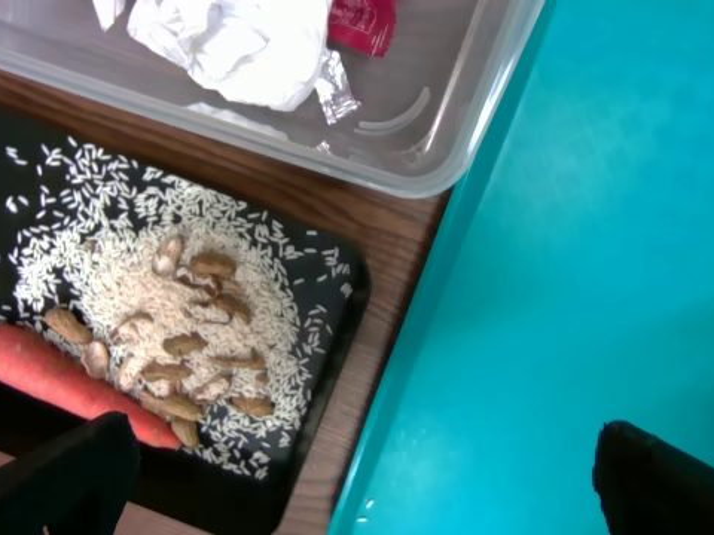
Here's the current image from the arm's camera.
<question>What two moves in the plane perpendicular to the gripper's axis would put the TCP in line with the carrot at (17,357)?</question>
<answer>left by 20.4 cm, then down by 9.6 cm</answer>
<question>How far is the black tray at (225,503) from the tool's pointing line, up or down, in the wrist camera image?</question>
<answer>down by 18.6 cm</answer>
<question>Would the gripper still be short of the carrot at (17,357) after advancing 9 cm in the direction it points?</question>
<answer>yes</answer>
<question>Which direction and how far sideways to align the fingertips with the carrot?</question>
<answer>left by 20.4 cm</answer>
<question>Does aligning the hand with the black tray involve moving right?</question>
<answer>no</answer>
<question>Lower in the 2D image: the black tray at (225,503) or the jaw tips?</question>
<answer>the black tray at (225,503)</answer>
